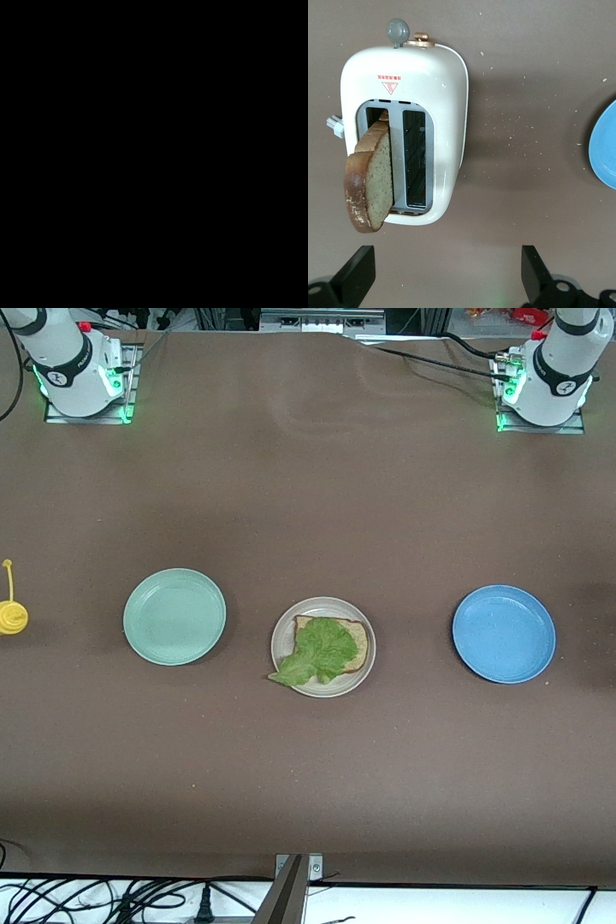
How far should I advance the hand so its fingertips are level with the bread slice located at (x=373, y=176) (inches)? No need to be exact.
3
So if I just push forward from here, do I pass within 1.9 inches of the bread slice located at (x=373, y=176)? True or false?
false
